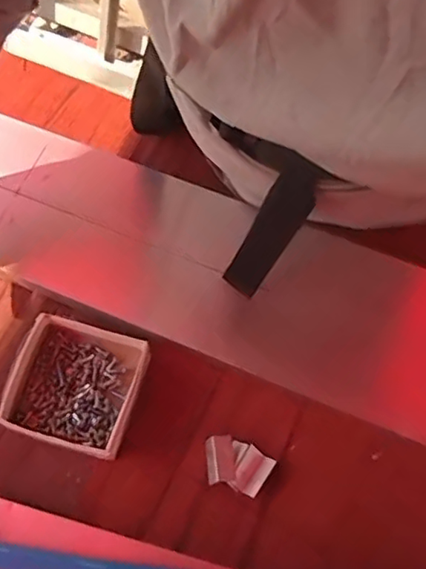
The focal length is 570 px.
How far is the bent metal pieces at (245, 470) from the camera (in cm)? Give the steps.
Edges: (205, 442), (273, 468)
Actual span ≈ 5.9 cm
Span in pixels = √((273 - 205)² + (468 - 442)²) = 73 px
Depth = focal length × actual span / span in pixels = 570 × 5.9 / 73 = 46.1 cm
